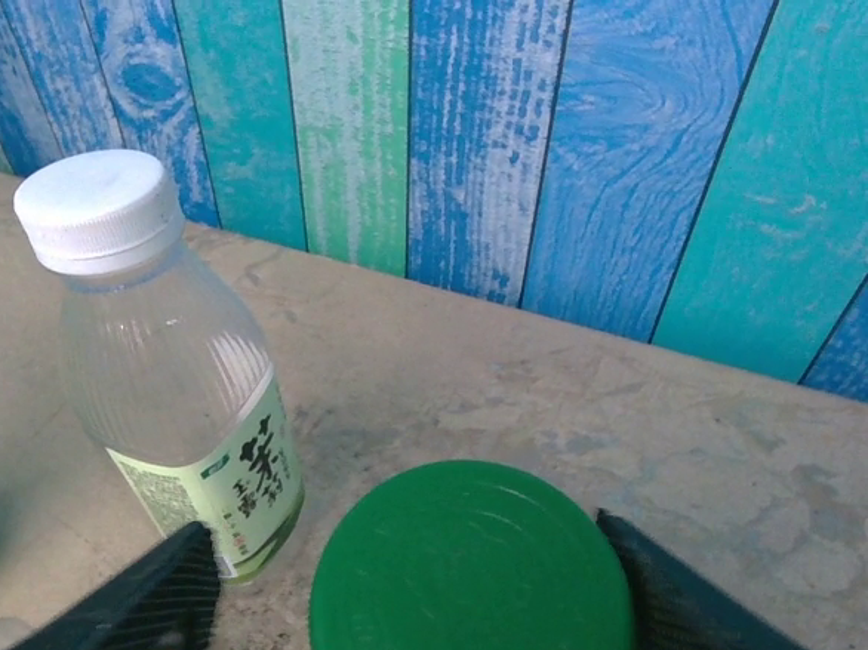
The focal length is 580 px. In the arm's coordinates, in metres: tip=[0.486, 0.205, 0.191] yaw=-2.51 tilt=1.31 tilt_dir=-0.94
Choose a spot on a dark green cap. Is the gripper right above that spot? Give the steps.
Dark green cap: pixel (471, 585)
Spot straight below the gripper: (403, 549)
Offset right in the image: about 0.009 m
Offset up in the image: about -0.015 m
Image right, in the arm's axes = (cos(yaw), sin(yaw)) = (cos(-2.51), sin(-2.51)) = (-0.807, -0.590)
Image up, in the arm's axes = (-sin(yaw), cos(yaw)) = (0.590, -0.807)
Move = offset right * image right + offset up * image up = 0.009 * (-0.807, -0.590) + (-0.015) * (0.590, -0.807) = (-0.016, 0.007) m
Goal = tip + move = (0.486, 0.205) + (-0.016, 0.007) = (0.470, 0.212) m
Length of the move = sqrt((-0.016)^2 + 0.007^2) = 0.017 m
Lined up (within 0.02 m)? 0.017 < 0.02, so yes
